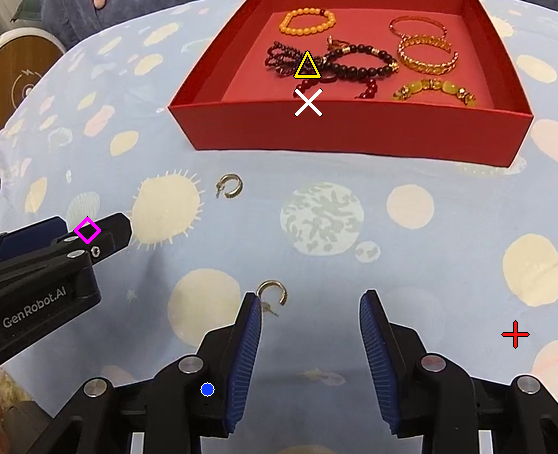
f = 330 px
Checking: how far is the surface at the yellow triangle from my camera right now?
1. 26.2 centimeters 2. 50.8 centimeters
1. 26.2 centimeters

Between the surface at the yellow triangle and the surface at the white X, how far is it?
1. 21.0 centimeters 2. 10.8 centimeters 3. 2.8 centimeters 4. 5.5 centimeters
2. 10.8 centimeters

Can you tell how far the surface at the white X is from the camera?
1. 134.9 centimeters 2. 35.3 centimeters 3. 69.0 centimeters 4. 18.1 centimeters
4. 18.1 centimeters

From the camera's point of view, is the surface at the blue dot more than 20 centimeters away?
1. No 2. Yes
1. No

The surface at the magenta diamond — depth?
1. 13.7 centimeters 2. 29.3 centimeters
1. 13.7 centimeters

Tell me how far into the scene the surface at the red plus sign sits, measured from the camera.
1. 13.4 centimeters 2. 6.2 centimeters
1. 13.4 centimeters

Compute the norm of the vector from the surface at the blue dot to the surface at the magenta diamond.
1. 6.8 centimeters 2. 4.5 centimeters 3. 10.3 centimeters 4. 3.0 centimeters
3. 10.3 centimeters

